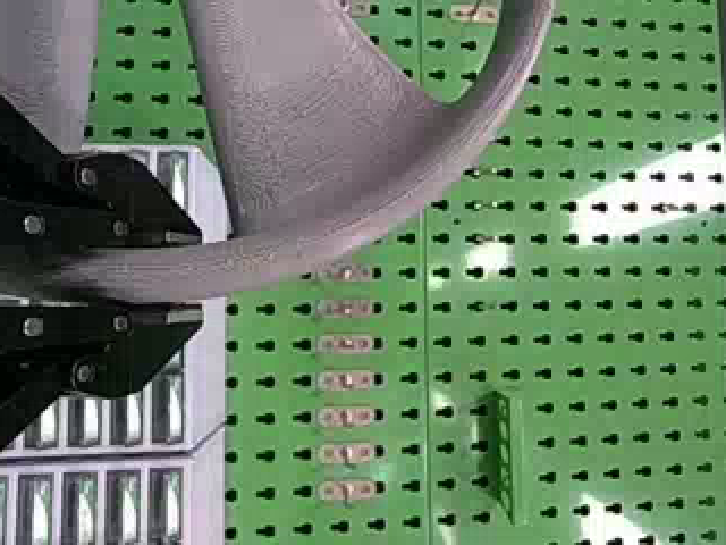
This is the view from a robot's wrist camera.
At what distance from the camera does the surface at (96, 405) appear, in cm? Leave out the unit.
52.1
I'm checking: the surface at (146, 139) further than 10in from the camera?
Yes.
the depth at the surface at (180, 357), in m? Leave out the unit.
0.523
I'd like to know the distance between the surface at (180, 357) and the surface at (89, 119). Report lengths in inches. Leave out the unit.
15.6
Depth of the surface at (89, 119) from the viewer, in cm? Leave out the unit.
70.2
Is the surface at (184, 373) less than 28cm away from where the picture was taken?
No.
